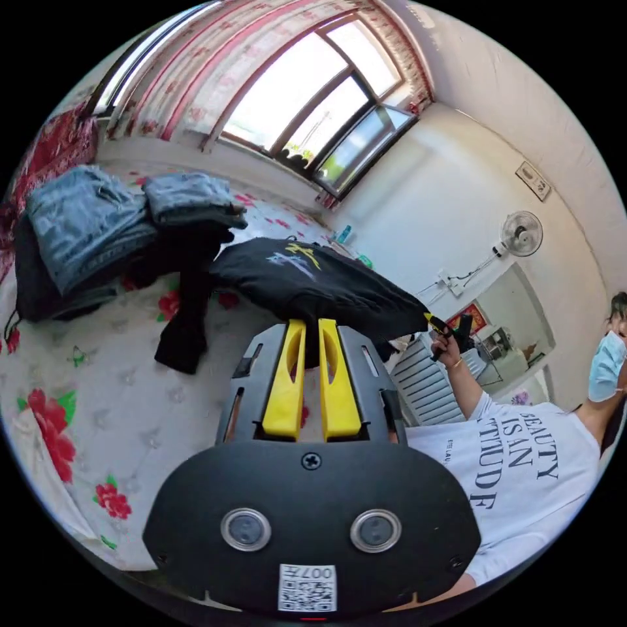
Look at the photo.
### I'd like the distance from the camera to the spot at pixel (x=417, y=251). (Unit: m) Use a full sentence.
The spot at pixel (x=417, y=251) sits 2.08 metres from the camera.

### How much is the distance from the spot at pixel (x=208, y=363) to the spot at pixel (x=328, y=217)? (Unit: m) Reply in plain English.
Straight-line distance, the spot at pixel (x=208, y=363) to the spot at pixel (x=328, y=217): 2.81 metres.

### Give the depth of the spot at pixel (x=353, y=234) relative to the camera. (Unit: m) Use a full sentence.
Measured from the camera, the spot at pixel (x=353, y=234) is 2.52 metres away.

